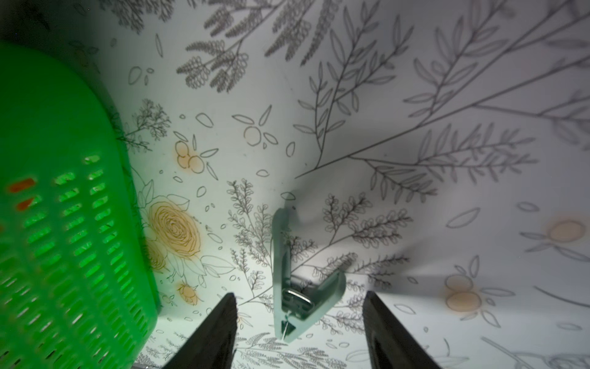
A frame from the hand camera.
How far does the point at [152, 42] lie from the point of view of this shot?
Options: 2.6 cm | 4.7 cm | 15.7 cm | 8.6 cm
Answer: 8.6 cm
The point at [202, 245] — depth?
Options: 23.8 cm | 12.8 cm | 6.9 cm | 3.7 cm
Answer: 12.8 cm
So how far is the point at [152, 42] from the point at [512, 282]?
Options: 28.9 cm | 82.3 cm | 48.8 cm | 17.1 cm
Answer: 17.1 cm
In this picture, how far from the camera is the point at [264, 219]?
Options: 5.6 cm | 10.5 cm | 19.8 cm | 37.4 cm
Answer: 10.5 cm
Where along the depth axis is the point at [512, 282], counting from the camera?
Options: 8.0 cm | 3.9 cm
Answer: 8.0 cm
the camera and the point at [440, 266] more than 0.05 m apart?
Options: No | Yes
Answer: Yes
